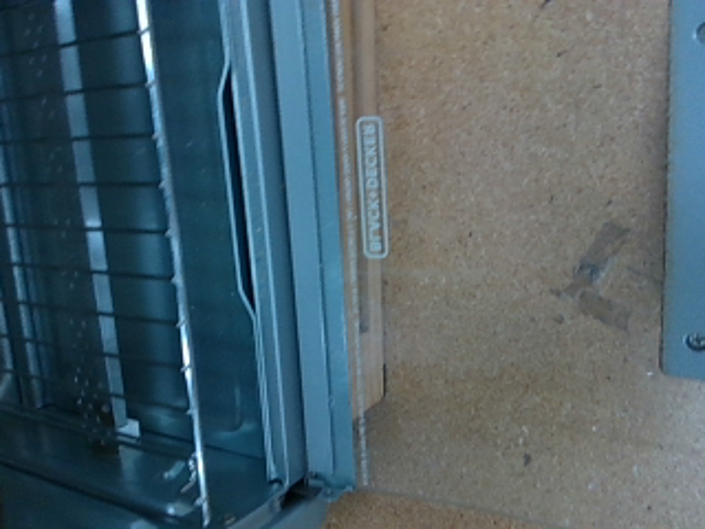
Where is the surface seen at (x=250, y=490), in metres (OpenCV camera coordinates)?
(-0.052, 0.105, 0.311)

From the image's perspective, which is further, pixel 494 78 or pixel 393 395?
pixel 393 395

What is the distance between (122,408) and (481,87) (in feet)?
0.805

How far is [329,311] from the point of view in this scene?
1.002 feet

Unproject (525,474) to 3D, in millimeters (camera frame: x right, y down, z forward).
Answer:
(82, 108, 345)

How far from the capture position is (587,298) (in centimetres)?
31.1

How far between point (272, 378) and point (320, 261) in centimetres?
5.8

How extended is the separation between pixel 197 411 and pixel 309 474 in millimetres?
81

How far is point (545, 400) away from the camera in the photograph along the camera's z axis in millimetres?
331

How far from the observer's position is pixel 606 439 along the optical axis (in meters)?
0.320

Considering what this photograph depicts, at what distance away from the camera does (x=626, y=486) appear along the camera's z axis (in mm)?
319

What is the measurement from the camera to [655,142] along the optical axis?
283 millimetres

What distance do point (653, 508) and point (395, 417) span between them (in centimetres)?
13.6

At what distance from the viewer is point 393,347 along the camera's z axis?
1.217ft

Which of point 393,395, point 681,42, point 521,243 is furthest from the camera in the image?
point 393,395

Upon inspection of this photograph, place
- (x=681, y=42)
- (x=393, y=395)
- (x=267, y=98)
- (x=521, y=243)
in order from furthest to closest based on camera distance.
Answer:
(x=393, y=395), (x=521, y=243), (x=267, y=98), (x=681, y=42)

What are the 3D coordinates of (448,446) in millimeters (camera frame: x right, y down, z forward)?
(46, 99, 365)

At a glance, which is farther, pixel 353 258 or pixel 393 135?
pixel 393 135

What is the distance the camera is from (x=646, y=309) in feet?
0.979

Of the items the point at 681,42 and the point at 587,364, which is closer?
the point at 681,42

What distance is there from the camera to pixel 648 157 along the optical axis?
286mm

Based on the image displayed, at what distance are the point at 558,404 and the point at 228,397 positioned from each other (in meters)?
0.161

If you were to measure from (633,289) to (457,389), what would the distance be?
0.344ft
